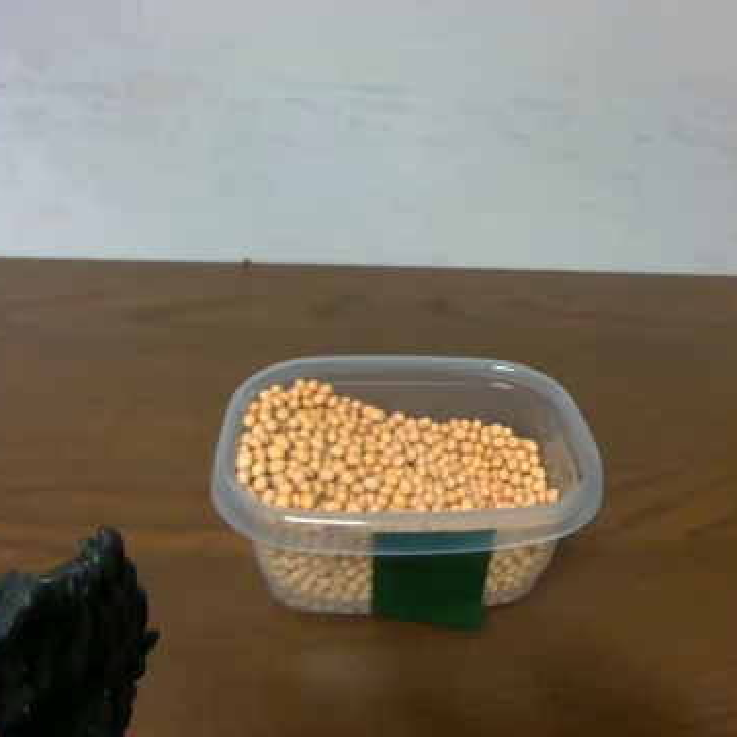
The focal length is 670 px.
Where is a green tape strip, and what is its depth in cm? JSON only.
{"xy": [426, 584], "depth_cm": 26.7}
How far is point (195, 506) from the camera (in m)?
0.333
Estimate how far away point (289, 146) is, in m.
0.545
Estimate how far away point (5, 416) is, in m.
0.380
